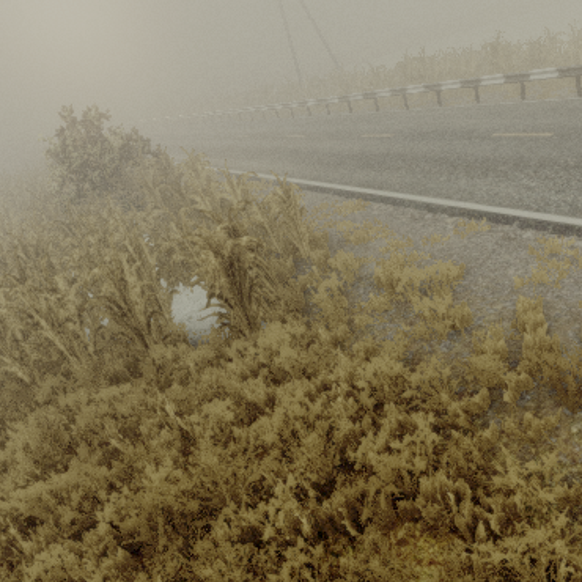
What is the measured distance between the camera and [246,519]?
4.40m

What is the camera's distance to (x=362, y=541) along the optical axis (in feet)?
13.3

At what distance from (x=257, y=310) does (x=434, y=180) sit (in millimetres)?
5615

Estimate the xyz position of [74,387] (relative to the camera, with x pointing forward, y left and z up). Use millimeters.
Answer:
(7522, 2972, -1379)

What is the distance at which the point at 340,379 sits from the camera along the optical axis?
572cm

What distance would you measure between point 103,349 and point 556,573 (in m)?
7.27

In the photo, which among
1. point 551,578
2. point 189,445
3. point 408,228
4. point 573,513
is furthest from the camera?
point 408,228

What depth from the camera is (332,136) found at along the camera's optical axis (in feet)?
62.3

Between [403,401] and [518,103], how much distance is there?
1351 cm

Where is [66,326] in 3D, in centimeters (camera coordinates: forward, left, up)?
(763, 310, -52)

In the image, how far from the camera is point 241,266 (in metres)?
7.20

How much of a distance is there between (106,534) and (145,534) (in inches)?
17.6

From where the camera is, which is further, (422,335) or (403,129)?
(403,129)

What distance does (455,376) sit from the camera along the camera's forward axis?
5.28 metres

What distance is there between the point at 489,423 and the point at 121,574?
3.61 meters

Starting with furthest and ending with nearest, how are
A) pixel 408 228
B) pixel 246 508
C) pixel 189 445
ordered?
1. pixel 408 228
2. pixel 189 445
3. pixel 246 508

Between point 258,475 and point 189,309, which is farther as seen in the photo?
point 189,309

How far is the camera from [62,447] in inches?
249

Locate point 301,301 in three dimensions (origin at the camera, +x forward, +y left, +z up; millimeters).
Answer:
(8041, -211, -174)

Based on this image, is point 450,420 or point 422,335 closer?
point 450,420

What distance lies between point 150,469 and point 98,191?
46.8ft
